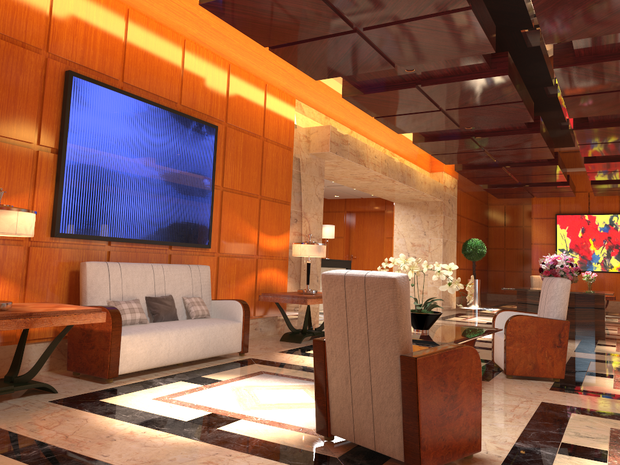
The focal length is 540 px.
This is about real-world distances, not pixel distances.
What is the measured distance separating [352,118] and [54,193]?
20.3 feet

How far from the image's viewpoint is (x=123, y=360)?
168 inches

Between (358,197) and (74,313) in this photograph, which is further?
(358,197)

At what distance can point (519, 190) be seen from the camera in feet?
48.5

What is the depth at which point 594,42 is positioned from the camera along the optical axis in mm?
5497

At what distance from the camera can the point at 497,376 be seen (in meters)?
5.14

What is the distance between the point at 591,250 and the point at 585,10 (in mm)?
13033

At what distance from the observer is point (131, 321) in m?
4.64

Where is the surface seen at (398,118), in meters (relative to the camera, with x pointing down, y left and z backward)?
(-1.42, -1.35, -8.22)

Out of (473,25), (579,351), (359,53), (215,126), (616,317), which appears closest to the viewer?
(473,25)

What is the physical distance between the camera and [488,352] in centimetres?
669

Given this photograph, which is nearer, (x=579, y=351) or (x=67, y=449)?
(x=67, y=449)

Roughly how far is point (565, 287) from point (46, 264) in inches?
184

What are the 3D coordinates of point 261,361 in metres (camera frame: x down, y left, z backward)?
(1.51, 0.49, -5.39)

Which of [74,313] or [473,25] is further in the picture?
[473,25]

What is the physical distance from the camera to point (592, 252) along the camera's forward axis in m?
15.9

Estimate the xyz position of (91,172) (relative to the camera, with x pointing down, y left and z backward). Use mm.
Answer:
(-344, 1971, -4832)

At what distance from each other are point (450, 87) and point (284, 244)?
3.10 m

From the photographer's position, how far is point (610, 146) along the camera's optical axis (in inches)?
371

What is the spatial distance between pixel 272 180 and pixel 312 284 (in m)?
1.96

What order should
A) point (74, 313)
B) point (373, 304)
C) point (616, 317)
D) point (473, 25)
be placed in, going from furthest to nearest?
point (616, 317) > point (473, 25) > point (74, 313) > point (373, 304)

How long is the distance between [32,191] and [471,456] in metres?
3.81

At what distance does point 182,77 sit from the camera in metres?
5.96
